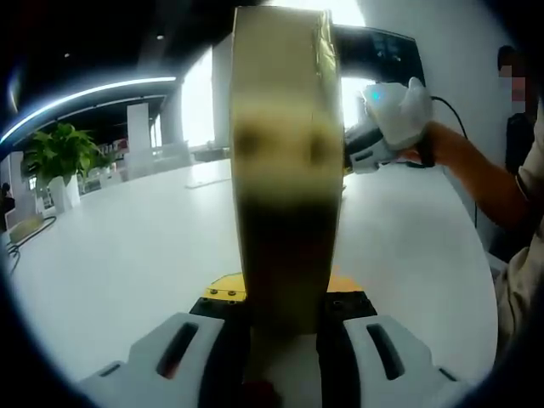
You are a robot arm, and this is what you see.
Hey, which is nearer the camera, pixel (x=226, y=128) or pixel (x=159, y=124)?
pixel (x=226, y=128)
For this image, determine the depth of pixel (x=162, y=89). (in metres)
approx. 3.23 metres
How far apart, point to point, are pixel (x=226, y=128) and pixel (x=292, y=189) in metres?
approx. 2.70 metres
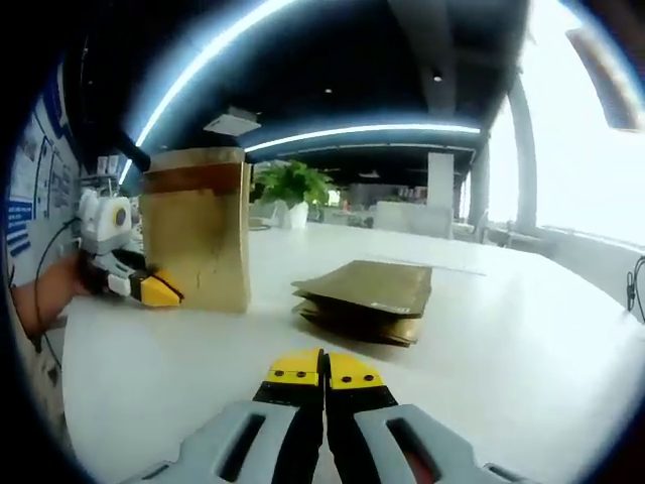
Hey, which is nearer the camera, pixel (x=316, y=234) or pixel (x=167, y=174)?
pixel (x=167, y=174)
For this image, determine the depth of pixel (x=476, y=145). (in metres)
approx. 3.77 metres
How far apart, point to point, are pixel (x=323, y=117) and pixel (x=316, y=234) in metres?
approx. 3.77 metres
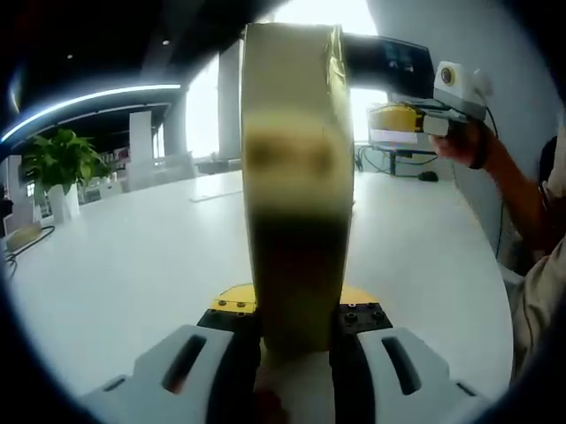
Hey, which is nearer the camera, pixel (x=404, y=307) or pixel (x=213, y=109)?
pixel (x=404, y=307)
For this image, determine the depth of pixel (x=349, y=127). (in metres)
approx. 0.06 metres
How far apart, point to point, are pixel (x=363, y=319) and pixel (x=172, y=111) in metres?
approx. 5.51 metres
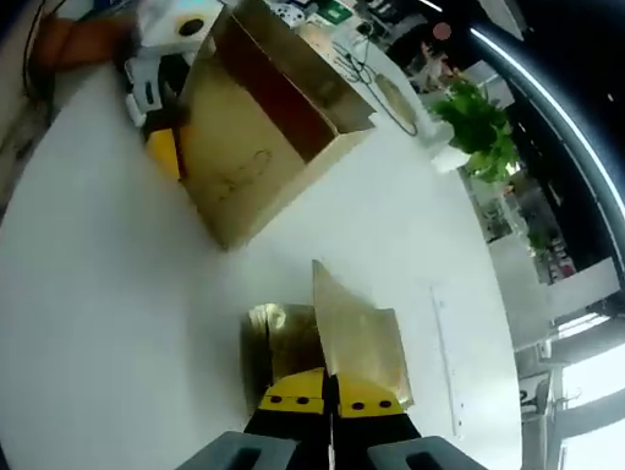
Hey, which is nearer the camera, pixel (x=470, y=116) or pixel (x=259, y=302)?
pixel (x=259, y=302)
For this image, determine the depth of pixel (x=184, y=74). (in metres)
approx. 0.20 metres
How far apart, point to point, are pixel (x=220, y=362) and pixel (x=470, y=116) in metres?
approx. 0.81 metres
